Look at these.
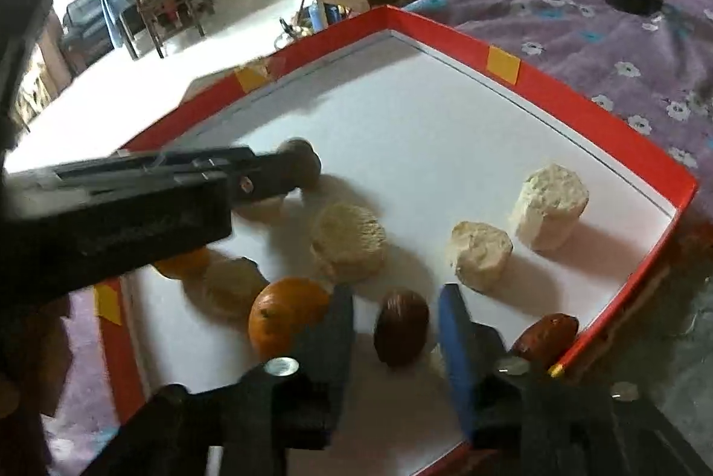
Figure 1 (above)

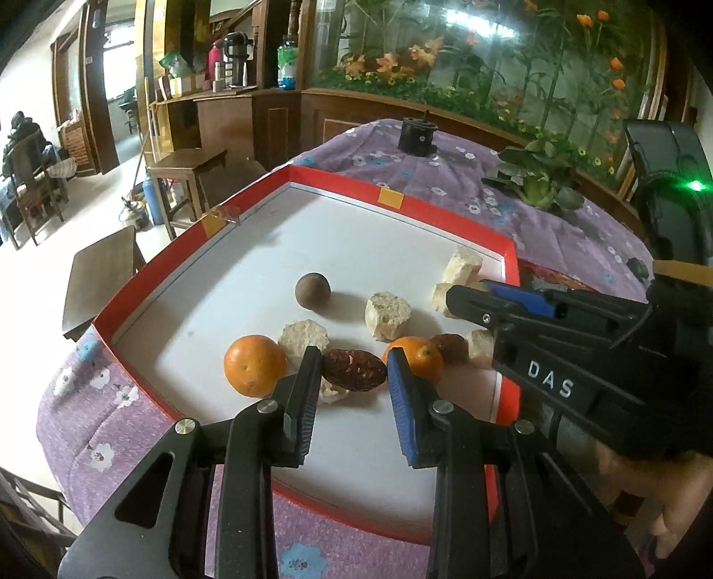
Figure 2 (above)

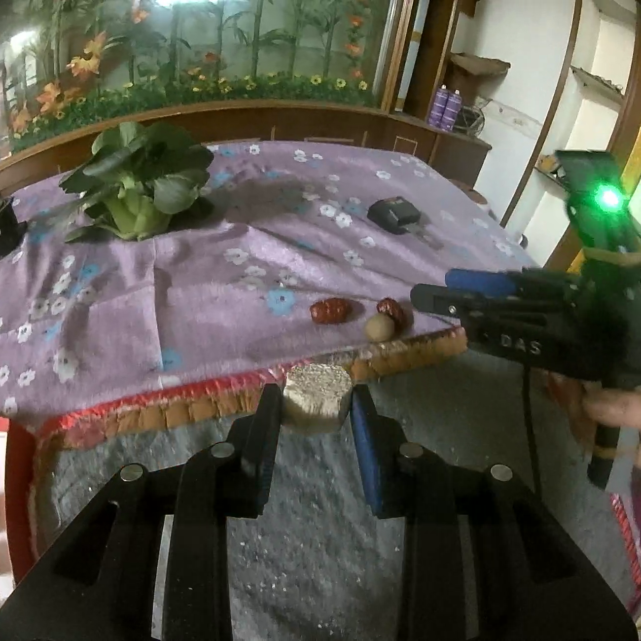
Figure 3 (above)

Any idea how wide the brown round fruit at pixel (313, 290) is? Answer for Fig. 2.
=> 2.5 cm.
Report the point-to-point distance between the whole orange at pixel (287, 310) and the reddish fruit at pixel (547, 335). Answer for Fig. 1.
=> 9.0 cm.
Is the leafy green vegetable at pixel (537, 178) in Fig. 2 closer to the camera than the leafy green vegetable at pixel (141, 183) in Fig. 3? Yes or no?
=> No.
